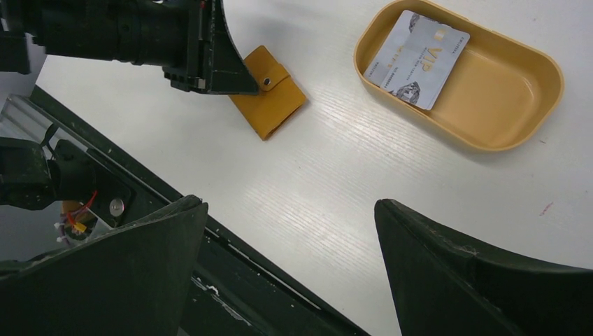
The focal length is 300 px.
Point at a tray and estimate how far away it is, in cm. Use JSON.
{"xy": [501, 94], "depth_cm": 30.9}
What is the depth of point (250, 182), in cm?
40.5
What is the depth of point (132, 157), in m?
0.479
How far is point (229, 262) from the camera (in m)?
0.405
